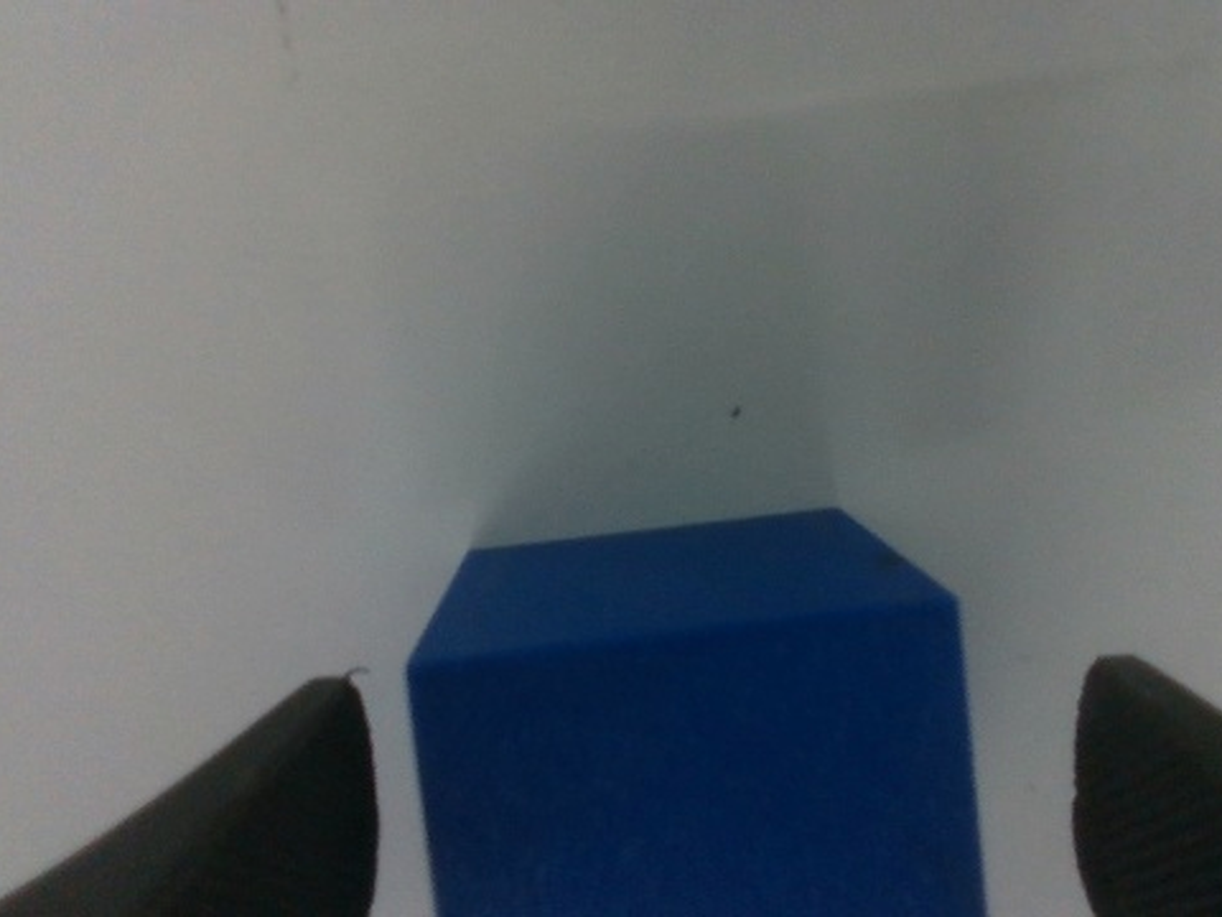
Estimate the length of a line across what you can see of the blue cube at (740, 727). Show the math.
Physical size: about 5.7 cm
Endpoints: (418, 758), (966, 706)
Apparent size = sqrt((966 - 418)^2 + (758 - 706)^2) = 550 px
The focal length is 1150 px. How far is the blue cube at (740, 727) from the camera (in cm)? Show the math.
Depth = focal length * physical size / apparent size = 1150 * 5.7 / 550 = 11.9 cm
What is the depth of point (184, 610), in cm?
15.2
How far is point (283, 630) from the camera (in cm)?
15.3
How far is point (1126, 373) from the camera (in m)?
0.161
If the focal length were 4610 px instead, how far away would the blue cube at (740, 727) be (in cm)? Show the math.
Depth = focal length * physical size / apparent size = 4610 * 5.7 / 550 = 47.8 cm
